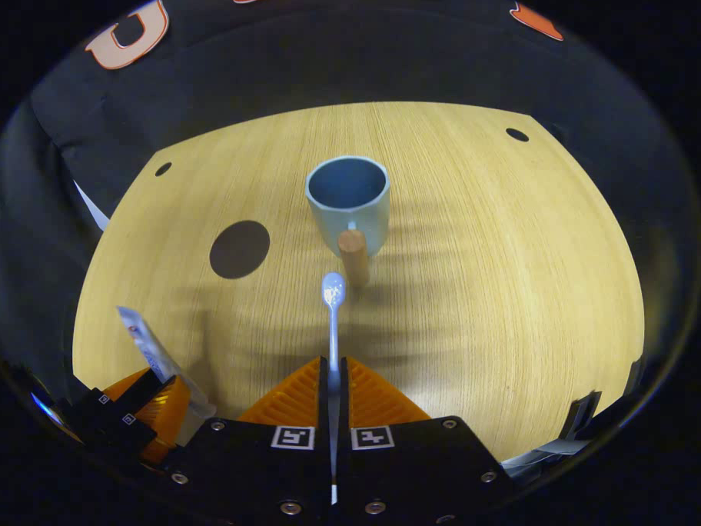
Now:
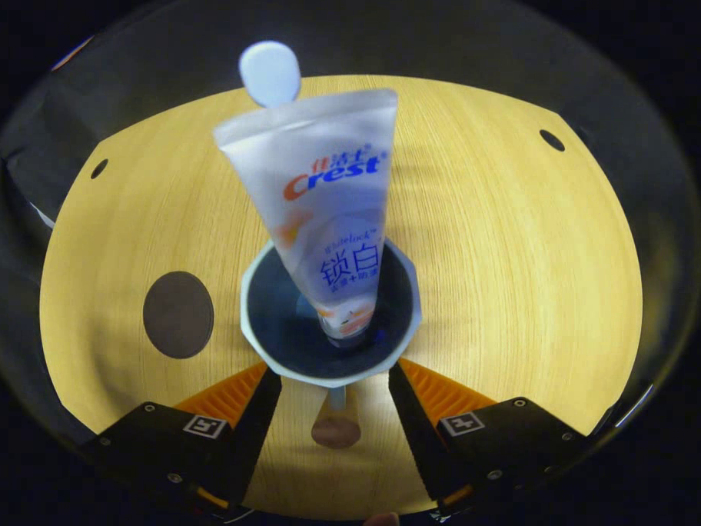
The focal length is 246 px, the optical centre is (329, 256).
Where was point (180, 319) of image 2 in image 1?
[241, 251]
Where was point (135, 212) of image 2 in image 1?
[205, 192]
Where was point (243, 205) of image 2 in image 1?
[293, 182]
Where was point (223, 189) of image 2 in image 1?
[278, 175]
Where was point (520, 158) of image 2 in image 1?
[486, 146]
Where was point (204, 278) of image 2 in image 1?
[264, 223]
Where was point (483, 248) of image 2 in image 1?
[454, 197]
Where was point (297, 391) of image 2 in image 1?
hidden
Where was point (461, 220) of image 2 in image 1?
[437, 183]
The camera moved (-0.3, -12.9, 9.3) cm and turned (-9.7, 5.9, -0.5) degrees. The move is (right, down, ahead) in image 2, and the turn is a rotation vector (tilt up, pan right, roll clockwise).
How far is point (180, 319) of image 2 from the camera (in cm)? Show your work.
Same point in image 1: (241, 251)
Lens distortion: too large to triangulate
Estimated depth: about 19.8 cm
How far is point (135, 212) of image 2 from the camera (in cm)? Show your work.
Same point in image 1: (205, 192)
Lens distortion: too large to triangulate
Estimated depth: about 24.6 cm
